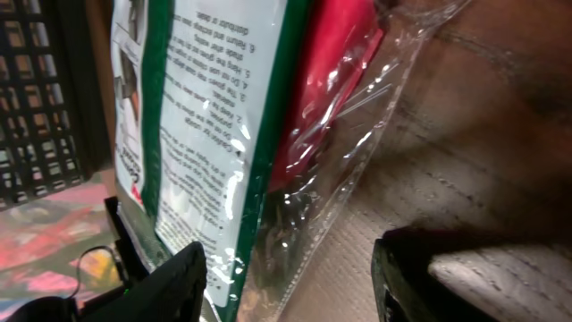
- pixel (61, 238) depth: 37 inches.
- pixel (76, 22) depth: 14 inches.
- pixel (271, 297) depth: 6 inches.
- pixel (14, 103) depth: 14 inches.
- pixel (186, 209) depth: 5 inches.
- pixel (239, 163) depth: 4 inches.
